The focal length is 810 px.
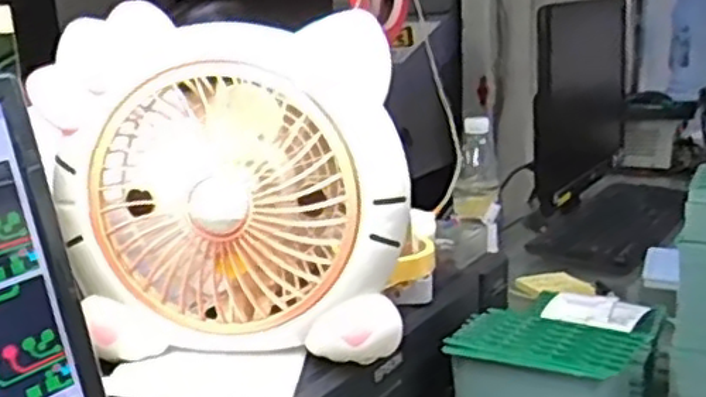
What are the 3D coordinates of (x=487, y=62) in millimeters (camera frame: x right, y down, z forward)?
(317, -313, 1960)

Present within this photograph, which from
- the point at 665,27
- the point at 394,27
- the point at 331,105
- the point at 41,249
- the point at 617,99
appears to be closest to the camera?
the point at 41,249

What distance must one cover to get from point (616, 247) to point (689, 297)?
1.716 feet

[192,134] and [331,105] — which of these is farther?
[192,134]

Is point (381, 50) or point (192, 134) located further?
point (192, 134)

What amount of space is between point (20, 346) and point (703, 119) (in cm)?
158.8

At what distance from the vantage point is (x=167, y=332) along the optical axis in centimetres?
63.6

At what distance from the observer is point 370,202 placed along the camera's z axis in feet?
1.918

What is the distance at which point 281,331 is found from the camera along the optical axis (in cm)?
62.3

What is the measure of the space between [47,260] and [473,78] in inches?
63.55

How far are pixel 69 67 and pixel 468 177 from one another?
68.8 centimetres

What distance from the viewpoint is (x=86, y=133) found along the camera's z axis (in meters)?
0.592

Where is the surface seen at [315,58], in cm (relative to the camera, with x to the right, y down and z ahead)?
(-2.7, -9.6, 57.8)

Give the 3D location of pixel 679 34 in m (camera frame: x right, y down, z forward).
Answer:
(0.754, -0.372, 1.937)

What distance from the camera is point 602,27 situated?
1.526 meters

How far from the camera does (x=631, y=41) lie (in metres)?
1.992

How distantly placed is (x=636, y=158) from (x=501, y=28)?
454 mm

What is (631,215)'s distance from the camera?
134.7cm

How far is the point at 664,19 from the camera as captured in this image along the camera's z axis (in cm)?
196.1

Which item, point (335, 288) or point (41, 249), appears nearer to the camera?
point (41, 249)

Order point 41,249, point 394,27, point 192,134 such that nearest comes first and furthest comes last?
1. point 41,249
2. point 192,134
3. point 394,27

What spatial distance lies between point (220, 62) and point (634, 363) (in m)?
0.483

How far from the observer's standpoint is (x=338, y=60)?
58.1cm
